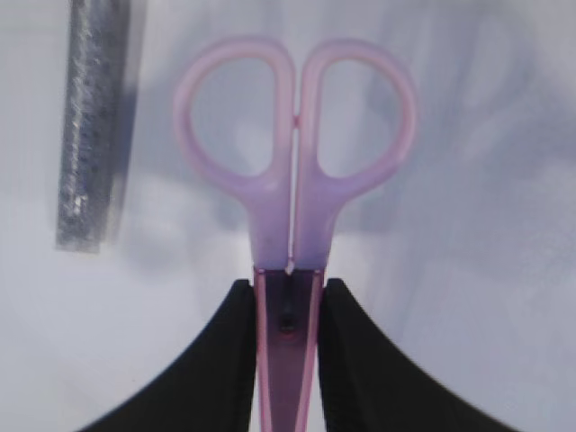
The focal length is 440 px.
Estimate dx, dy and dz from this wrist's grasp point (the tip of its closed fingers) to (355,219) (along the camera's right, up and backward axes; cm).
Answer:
(2.4, 1.8, -3.4)

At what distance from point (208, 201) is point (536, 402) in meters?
0.15

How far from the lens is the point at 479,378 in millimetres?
174

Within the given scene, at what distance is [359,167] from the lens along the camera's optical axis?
0.492ft

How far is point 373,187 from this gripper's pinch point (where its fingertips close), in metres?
0.05

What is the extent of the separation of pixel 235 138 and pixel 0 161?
0.08 m

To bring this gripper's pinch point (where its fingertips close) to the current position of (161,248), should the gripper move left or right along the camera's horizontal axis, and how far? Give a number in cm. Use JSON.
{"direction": "left", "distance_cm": 4.6}

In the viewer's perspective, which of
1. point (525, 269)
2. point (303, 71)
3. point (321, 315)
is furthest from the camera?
point (525, 269)

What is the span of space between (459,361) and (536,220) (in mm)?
62

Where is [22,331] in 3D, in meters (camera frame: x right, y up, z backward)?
(-0.104, -0.052, -0.173)

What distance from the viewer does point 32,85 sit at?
0.14m

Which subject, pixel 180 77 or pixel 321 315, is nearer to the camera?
pixel 321 315

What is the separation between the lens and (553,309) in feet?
0.54

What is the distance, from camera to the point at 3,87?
14.4 cm

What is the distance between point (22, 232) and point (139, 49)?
0.262 feet

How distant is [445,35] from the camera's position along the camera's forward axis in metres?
0.14

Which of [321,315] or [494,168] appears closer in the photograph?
[321,315]

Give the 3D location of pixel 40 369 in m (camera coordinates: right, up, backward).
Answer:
(-0.100, -0.068, -0.178)

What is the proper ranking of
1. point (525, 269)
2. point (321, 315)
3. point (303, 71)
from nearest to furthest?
point (321, 315)
point (303, 71)
point (525, 269)

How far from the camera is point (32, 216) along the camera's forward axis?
0.16 m

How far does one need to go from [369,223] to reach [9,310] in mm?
141

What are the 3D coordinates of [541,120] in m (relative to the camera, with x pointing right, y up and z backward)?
(0.081, 0.026, -0.144)

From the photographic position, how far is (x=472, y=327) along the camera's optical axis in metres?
0.17

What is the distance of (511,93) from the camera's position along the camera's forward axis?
0.14m

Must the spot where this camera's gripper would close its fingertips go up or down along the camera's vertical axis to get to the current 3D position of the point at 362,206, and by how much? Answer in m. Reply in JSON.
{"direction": "up", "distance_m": 0.023}

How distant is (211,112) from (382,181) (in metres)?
0.06
